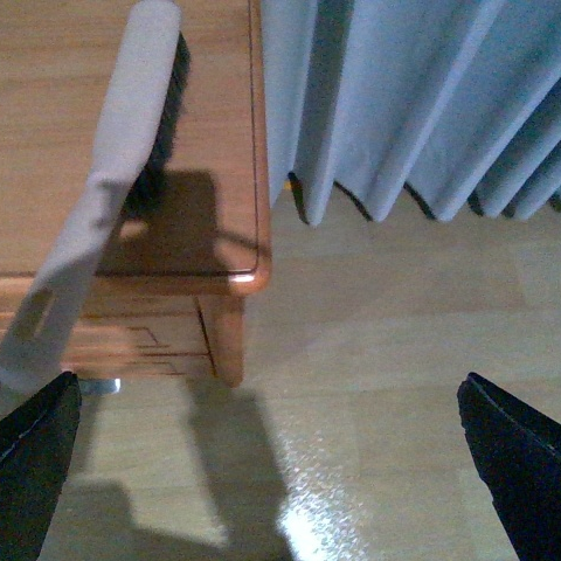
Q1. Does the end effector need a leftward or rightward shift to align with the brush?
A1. The brush? left.

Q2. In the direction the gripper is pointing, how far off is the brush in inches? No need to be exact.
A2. Roughly 8 in.

